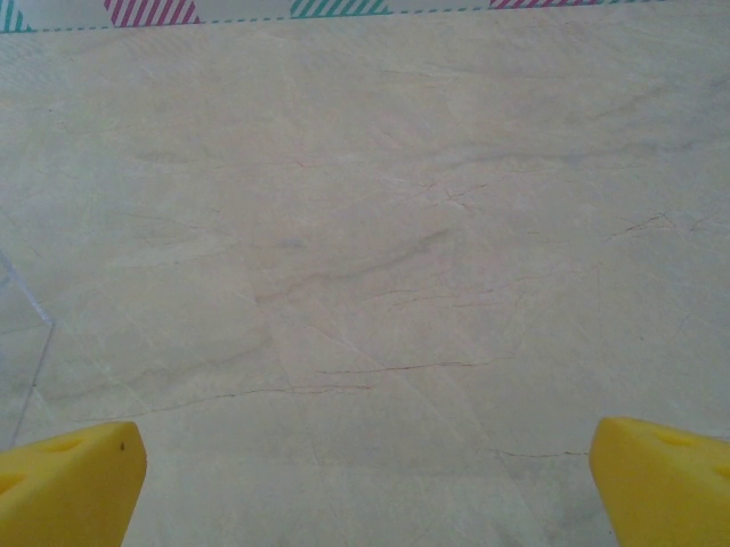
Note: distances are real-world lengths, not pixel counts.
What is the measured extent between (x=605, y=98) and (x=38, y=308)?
327 millimetres

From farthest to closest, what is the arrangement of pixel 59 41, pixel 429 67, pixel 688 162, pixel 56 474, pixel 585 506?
pixel 59 41
pixel 429 67
pixel 688 162
pixel 585 506
pixel 56 474

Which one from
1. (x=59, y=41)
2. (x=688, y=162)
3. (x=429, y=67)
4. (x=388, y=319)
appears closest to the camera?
(x=388, y=319)

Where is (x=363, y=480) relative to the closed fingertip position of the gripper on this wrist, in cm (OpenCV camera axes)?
(0.0, 3.4, 5.6)

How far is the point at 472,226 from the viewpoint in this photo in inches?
8.48

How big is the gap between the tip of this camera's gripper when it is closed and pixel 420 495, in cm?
6.6

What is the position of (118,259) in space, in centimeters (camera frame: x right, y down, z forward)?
(-12.0, -0.8, 22.0)

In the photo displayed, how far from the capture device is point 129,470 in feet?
0.289

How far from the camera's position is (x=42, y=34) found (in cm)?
39.8

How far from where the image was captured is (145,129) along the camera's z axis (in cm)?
29.1

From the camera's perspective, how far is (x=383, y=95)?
11.54 inches

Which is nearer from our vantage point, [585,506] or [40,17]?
[585,506]

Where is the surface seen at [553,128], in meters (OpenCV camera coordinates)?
(0.111, -0.084, 0.255)

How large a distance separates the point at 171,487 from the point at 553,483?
12.8cm

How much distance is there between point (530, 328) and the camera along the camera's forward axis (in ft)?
0.586

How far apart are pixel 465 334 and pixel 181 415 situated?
114mm

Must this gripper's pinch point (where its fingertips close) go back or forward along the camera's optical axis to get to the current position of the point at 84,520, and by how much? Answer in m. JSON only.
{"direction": "back", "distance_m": 0.017}

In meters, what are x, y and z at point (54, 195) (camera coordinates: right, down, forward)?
(-0.176, -0.046, 0.256)

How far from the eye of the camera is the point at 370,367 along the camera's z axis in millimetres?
174

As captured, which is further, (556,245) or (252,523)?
(556,245)

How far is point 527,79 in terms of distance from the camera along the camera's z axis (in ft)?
0.950

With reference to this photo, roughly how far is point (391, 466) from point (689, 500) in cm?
9.8

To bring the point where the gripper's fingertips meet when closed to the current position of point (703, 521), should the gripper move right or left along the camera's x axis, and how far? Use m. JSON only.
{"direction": "right", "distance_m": 0.048}

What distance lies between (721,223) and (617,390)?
10.5cm

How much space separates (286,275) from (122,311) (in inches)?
2.97

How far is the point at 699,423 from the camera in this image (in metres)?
0.151

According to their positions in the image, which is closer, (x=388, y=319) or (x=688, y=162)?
(x=388, y=319)
